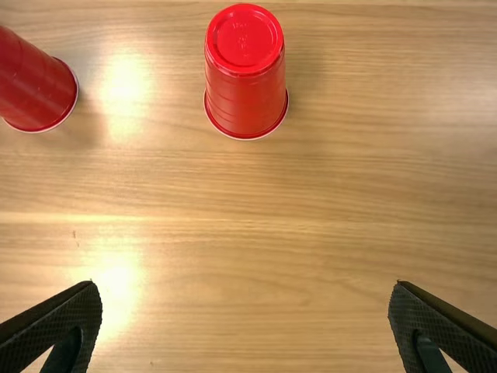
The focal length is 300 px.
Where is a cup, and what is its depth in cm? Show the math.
Location: (245, 97)
Edges: (205, 71), (284, 71)
Apparent span = 284 − 205 = 79 px
Actual span ≈ 6.9 cm
Distance from the camera = focal length × actual span ÷ apparent span = 300 × 6.9 ÷ 79 = 26.2 cm
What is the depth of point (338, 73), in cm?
35.2
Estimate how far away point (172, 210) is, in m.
0.33
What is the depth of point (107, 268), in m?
0.33
